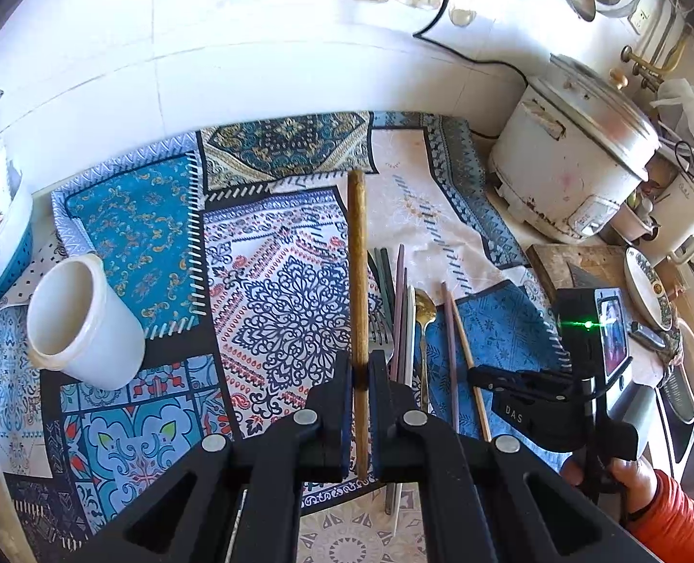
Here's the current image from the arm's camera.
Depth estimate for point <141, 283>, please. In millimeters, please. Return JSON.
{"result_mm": 256}
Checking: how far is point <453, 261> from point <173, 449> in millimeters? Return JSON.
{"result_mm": 353}
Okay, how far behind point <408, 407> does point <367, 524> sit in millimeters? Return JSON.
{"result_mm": 96}
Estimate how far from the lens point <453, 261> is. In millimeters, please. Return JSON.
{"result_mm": 340}
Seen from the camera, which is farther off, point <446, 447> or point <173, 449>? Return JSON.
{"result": "point <173, 449>"}
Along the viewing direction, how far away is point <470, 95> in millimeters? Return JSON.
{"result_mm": 389}
